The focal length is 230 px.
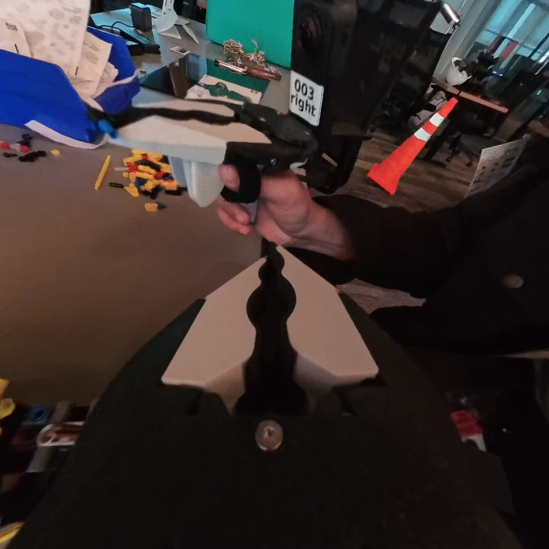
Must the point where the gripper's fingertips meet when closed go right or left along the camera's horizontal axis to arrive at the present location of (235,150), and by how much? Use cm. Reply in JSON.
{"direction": "left", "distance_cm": 2.6}

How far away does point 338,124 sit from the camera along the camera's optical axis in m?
0.805

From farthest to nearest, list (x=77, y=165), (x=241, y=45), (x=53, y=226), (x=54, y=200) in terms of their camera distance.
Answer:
(x=241, y=45) > (x=77, y=165) > (x=54, y=200) > (x=53, y=226)

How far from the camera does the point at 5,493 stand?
13.2 centimetres

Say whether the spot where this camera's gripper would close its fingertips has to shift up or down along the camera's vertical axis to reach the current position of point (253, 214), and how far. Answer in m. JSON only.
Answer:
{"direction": "up", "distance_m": 0.049}

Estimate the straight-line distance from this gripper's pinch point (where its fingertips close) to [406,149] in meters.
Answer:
2.298

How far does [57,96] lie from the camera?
0.319 m

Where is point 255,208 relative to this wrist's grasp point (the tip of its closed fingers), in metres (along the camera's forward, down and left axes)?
(0.088, -0.054, 0.020)

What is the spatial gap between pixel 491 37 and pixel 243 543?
760.5 centimetres

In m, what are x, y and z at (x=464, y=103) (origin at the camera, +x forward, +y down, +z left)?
(2.461, -1.822, -2.033)

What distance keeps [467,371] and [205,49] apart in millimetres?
1290

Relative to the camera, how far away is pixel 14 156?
0.320 meters

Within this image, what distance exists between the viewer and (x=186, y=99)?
175mm

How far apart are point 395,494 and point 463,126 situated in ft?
13.481

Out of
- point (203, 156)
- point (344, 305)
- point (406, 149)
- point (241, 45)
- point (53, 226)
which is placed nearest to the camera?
point (344, 305)

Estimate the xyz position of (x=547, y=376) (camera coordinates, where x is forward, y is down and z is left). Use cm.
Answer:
(22.5, 9.9, -26.7)

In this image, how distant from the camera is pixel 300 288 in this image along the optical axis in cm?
10.0

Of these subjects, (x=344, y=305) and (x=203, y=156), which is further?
(x=203, y=156)

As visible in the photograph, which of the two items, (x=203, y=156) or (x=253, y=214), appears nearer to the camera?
(x=203, y=156)

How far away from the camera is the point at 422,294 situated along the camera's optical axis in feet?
1.186

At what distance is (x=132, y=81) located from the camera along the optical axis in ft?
1.404

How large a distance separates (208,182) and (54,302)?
0.192 meters

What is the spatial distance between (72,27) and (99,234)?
367 millimetres

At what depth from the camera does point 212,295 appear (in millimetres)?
96

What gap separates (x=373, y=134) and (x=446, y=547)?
375.0cm

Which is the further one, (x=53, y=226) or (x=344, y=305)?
(x=53, y=226)

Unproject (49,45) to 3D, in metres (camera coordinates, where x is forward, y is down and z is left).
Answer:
(0.348, -0.346, 0.341)
